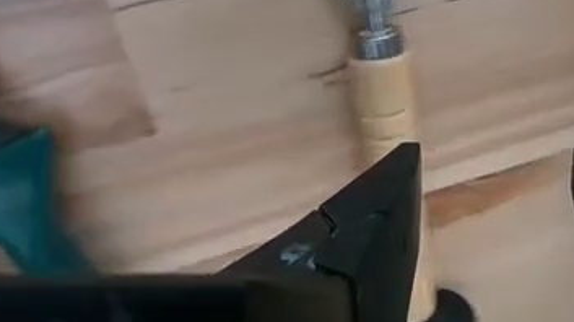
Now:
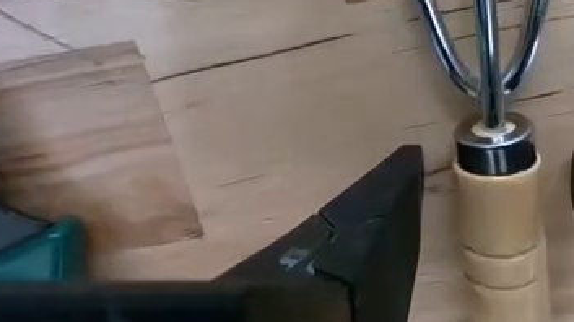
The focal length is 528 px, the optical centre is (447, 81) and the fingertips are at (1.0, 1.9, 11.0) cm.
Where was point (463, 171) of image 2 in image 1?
[354, 61]
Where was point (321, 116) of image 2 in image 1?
[248, 32]
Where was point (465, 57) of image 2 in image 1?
out of view
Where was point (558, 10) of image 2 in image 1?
out of view
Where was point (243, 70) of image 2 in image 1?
[187, 0]
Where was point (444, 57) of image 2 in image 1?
out of view
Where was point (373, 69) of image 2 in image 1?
out of view
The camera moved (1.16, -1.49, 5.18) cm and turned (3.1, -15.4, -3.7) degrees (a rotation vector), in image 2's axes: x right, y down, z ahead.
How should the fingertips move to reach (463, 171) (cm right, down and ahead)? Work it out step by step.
Same point in image 1: (354, 61)
Lens distortion: small
Without the rotation = (354, 61) rotated by (-3.1, 15.4, 3.7) degrees = (498, 88)
Parallax in y = 88 - 171 = -83 px
Pixels from centre = 88 - 81 = 7 px
Depth = (focal length × move down - pixels from centre × move ahead) / parallax = (528 × (-1.49) - 7 × 5.18) / (-83) = (-786.72 - 36.26) / (-83) = -822.98 / (-83) = 9.9 cm
Right of the camera = (x - centre x) × depth / focal length = (463 - 447) × 9.9 / 528 = 0.3 cm
Down from the camera = (y - centre y) × depth / focal length = (171 - 81) × 9.9 / 528 = 1.7 cm
Offset = (right, down, depth) - fingertips = (0.3, 1.7, 9.9) - (1.0, 1.9, 11.0) = (-0.7, -0.2, -1.1) cm
If I closed now, would that point be between the fingertips? yes
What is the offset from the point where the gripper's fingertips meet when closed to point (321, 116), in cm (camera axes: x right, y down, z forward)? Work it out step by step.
Same point in image 1: (248, 32)
Lens distortion: small
Without the rotation = (248, 32) rotated by (-3.1, 15.4, 3.7) degrees = (401, 55)
Parallax in x = 401 - 321 = 80 px
Pixels from centre = 401 - 447 = -46 px
Depth = (focal length × move right - pixels from centre × move ahead) / parallax = (528 × 1.16 - (-46) × 5.18) / 80 = (612.48 - (-238.28)) / 80 = 850.76 / 80 = 10.6 cm
Right of the camera = (x - centre x) × depth / focal length = (321 - 447) × 10.6 / 528 = -2.5 cm
Down from the camera = (y - centre y) × depth / focal length = (116 - 81) × 10.6 / 528 = 0.7 cm
Offset = (right, down, depth) - fingertips = (-2.5, 0.7, 10.6) - (1.0, 1.9, 11.0) = (-3.5, -1.2, -0.4) cm
If I closed now, would that point be between the fingertips? maybe
